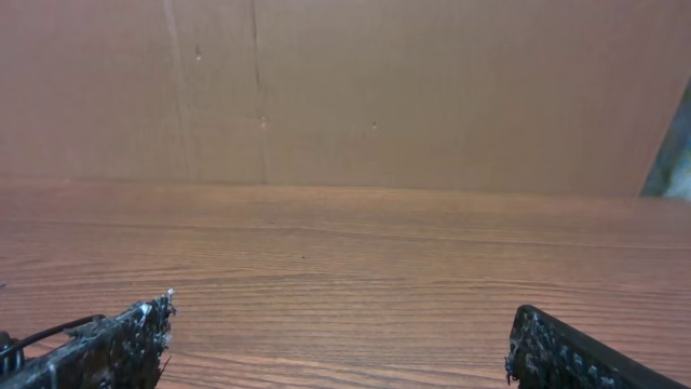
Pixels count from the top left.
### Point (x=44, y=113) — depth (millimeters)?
Point (x=44, y=113) sits about 633 millimeters away.

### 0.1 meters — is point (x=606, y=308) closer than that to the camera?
No.

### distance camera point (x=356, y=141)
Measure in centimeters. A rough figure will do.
It's about 61 centimeters away.

